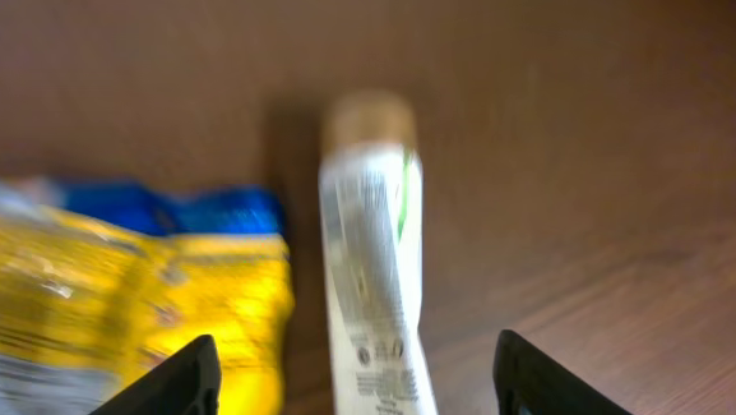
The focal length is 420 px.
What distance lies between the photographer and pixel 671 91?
344mm

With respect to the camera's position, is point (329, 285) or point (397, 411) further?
point (329, 285)

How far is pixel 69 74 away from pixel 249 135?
3.53 inches

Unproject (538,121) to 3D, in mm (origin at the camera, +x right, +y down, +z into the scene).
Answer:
(116, -58, 284)

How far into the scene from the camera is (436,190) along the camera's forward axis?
0.240m

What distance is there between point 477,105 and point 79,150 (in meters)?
0.225

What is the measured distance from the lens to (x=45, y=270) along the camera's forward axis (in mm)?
143

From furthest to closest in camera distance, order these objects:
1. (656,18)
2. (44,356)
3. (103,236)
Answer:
(656,18) > (103,236) > (44,356)

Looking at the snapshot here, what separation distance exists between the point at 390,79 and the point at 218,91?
10.2cm

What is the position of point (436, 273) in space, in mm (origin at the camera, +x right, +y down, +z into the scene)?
(37, 36, 223)

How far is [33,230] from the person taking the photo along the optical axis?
0.144 m

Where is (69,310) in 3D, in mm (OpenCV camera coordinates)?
(-107, 37, 145)

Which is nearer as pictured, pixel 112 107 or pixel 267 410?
pixel 267 410

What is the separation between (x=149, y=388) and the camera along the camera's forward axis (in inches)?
2.66

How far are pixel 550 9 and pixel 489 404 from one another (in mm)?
294

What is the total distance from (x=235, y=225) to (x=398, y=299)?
80mm

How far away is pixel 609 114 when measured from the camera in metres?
0.310

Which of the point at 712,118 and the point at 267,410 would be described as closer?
the point at 267,410

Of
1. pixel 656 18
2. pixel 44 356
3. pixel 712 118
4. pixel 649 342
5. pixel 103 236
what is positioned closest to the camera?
pixel 44 356

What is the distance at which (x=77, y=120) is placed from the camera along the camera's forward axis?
7.55 inches

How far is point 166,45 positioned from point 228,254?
12.4 cm

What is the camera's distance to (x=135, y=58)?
0.210m

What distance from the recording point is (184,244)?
177mm
